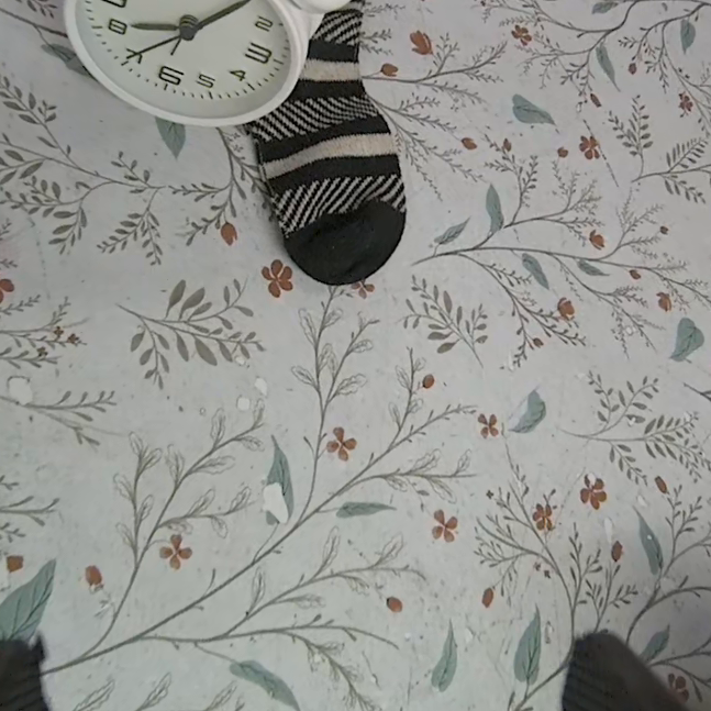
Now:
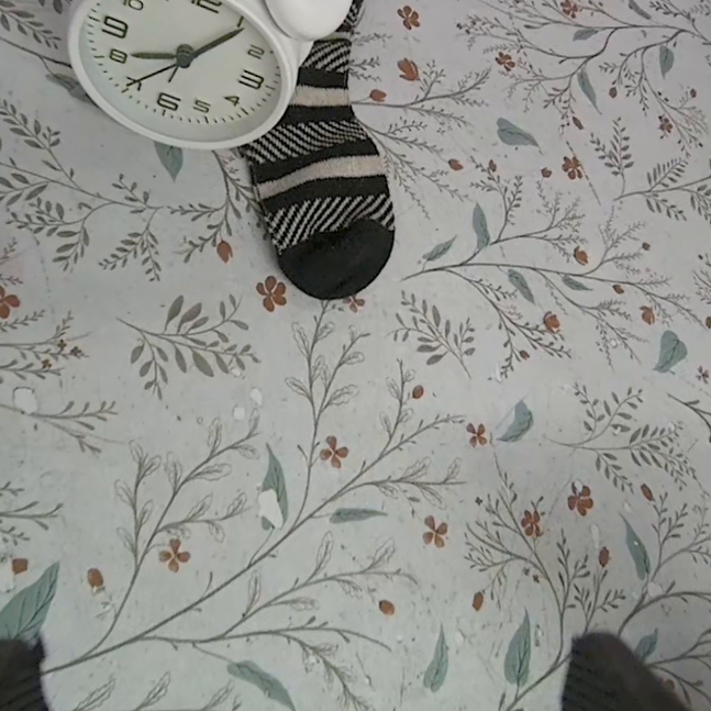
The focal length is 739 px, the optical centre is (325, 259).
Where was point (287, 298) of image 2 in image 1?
[293, 283]
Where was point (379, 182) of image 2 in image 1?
[390, 162]
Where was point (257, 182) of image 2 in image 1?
[263, 161]
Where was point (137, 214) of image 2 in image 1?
[138, 194]
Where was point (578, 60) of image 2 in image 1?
[597, 35]
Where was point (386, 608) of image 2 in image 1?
[393, 605]
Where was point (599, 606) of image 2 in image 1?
[611, 601]
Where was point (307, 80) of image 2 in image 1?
[317, 54]
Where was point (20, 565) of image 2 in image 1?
[15, 562]
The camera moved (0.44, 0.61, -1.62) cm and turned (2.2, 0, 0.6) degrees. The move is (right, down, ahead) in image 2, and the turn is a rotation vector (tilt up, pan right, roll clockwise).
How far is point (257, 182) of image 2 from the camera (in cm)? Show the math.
In image 1: (263, 161)
Lens distortion: small
With the camera's turn undone = (263, 161) rotated by (-2.2, 0, -0.6) degrees = (262, 190)
Shift in y = 190 - 182 = 8 px, too small to triangulate
Estimated depth ~ 38.5 cm
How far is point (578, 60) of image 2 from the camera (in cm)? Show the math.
In image 1: (597, 35)
Lens distortion: small, but non-square pixels can throw off triangulation
Estimated depth ~ 52.0 cm
